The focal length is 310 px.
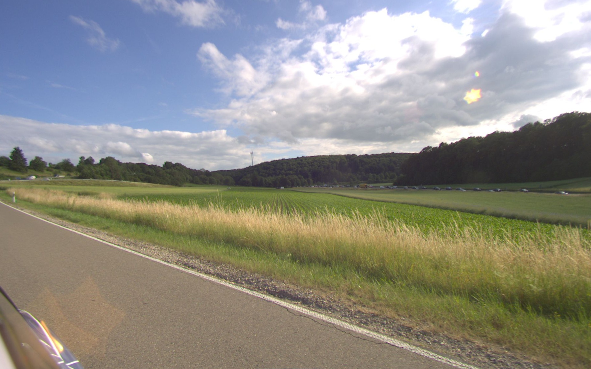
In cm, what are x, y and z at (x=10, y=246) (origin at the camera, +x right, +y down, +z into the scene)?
(-738, 162, 808)

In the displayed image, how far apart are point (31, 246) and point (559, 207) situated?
286ft

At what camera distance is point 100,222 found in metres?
12.8

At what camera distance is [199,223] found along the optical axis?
38.8 feet

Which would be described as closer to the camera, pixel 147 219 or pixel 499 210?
pixel 147 219

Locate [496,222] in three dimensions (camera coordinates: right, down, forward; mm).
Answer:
(20363, 3746, 30338)

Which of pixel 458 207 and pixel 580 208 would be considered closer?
pixel 458 207

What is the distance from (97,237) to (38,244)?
164cm

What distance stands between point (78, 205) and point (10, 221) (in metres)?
5.25

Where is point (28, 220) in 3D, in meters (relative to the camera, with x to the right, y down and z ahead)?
(-12.98, 1.81, 15.20)

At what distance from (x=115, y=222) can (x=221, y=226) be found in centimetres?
642

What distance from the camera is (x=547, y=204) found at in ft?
248

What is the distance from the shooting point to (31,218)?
54.1 ft

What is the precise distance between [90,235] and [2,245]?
2.36 m

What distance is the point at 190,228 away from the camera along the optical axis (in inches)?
419

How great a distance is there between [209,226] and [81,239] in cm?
389

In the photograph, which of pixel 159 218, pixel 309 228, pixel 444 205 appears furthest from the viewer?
pixel 444 205

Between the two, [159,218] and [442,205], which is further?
[442,205]

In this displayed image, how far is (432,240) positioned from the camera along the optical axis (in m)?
17.5

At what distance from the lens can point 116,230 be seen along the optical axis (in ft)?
36.2

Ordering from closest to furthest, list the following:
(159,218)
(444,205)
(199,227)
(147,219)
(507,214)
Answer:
(199,227) < (159,218) < (147,219) < (507,214) < (444,205)

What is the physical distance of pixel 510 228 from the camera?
24902mm

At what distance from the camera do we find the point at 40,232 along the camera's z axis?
1117cm
